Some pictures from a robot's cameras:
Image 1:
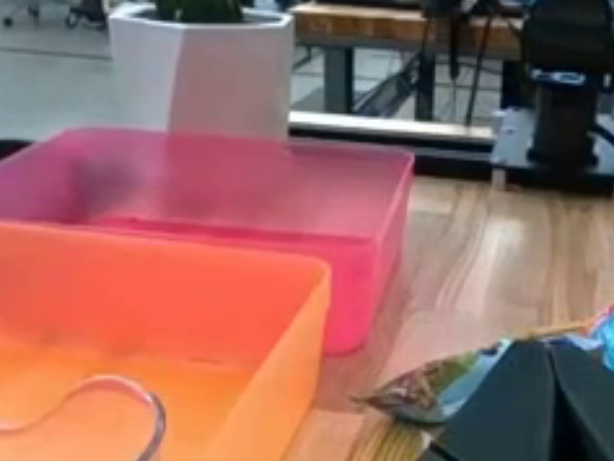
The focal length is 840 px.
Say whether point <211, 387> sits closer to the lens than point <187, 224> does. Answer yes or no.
yes
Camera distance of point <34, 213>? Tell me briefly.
Measured from the camera, point <34, 213> is 0.599 metres away.
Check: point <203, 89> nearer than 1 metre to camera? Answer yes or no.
yes
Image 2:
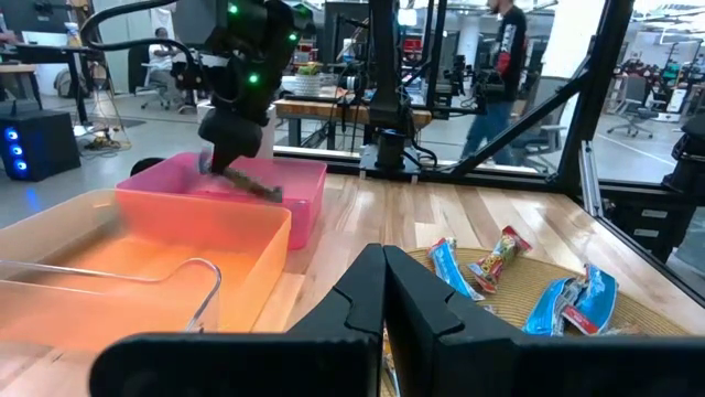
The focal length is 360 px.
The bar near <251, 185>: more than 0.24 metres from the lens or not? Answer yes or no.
yes
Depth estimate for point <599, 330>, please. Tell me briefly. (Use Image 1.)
The z-distance from the camera to point <599, 330> is 0.447 metres.
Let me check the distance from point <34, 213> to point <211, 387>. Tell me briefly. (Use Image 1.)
A string stretched from point <34, 213> to point <211, 387> would measure 0.220 metres.
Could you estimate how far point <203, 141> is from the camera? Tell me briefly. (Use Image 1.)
The z-distance from the camera to point <203, 141> is 0.638 metres.
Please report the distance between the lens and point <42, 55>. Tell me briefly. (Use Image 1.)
Along the camera's viewing axis, point <42, 55> is 4.647 metres out.
